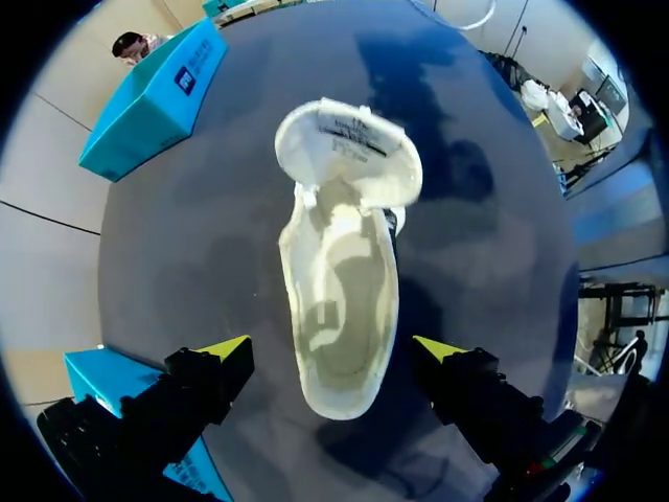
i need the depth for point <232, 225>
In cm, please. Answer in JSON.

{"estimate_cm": 26.0}

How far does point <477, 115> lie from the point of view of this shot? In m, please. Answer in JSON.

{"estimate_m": 0.240}

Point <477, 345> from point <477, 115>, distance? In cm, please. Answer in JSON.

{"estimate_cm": 33.5}

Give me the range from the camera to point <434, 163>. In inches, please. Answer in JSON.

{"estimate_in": 9.4}

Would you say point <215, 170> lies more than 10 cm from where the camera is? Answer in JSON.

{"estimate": true}

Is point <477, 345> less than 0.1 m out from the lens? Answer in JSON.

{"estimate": false}

